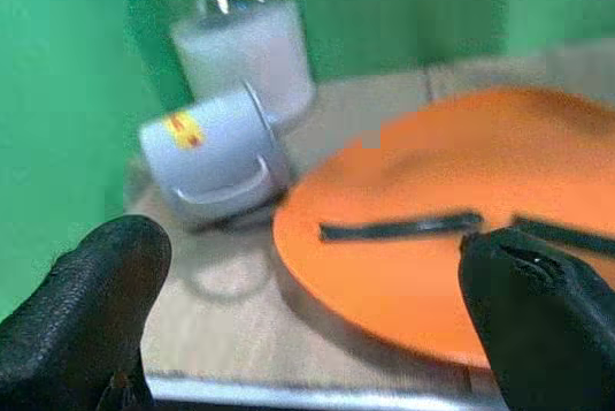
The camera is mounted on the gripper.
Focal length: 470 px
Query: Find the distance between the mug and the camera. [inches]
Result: 11.9
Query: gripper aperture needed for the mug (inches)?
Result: 3.3
